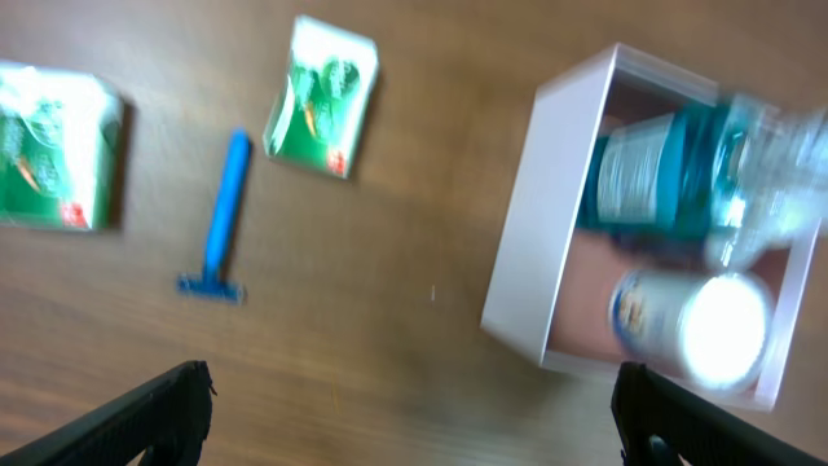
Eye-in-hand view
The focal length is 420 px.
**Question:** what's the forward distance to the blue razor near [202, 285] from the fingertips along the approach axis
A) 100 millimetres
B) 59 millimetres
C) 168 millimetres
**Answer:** C) 168 millimetres

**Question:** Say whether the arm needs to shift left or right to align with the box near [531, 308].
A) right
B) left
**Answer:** A) right

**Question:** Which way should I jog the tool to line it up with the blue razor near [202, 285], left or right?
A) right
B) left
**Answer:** B) left

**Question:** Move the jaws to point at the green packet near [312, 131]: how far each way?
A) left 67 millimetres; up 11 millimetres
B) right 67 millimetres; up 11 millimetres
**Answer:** A) left 67 millimetres; up 11 millimetres

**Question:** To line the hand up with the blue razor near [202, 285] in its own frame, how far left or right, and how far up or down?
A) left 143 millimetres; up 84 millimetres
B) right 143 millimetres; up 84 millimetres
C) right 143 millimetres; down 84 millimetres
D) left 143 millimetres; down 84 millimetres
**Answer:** D) left 143 millimetres; down 84 millimetres

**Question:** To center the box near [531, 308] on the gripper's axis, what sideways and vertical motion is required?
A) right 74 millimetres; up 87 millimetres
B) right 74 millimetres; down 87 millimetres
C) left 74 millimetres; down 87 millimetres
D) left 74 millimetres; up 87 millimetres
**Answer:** B) right 74 millimetres; down 87 millimetres

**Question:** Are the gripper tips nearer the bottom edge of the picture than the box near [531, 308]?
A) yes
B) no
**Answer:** A) yes

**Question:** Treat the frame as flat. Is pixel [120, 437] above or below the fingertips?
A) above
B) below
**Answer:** B) below

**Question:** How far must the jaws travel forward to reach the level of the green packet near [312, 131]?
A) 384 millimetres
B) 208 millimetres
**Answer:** B) 208 millimetres

